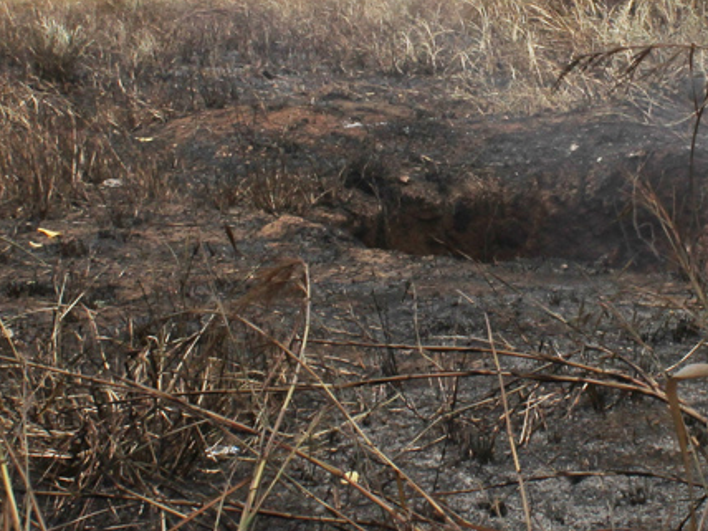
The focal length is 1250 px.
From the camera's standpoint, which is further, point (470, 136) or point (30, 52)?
point (30, 52)

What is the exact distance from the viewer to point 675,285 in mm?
3182

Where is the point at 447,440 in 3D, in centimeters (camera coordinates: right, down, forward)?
(15, 28, 202)

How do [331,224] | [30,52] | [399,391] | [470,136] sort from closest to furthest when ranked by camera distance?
1. [399,391]
2. [331,224]
3. [470,136]
4. [30,52]

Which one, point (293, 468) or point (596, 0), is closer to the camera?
point (293, 468)

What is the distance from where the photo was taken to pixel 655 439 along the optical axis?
2044 millimetres

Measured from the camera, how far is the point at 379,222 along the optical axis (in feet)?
14.5

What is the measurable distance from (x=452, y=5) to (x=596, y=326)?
6.04 meters

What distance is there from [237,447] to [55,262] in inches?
58.9

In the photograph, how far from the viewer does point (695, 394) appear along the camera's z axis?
224 centimetres

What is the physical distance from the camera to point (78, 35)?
7.25 metres

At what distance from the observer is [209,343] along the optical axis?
72.6 inches

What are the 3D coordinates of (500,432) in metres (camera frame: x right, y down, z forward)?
(0.24, 0.27, 2.07)

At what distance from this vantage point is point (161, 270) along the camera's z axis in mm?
3152

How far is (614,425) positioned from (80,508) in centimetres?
85

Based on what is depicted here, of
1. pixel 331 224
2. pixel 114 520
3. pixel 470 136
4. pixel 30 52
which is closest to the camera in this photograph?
pixel 114 520

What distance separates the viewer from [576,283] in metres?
3.23

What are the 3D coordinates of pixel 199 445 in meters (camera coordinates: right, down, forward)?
(-0.22, 0.26, 1.93)

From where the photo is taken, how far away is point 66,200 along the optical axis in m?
4.04

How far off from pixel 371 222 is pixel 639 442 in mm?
2423

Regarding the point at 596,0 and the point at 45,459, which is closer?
the point at 45,459

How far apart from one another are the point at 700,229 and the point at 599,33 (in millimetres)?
3260

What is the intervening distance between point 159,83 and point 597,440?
462 centimetres
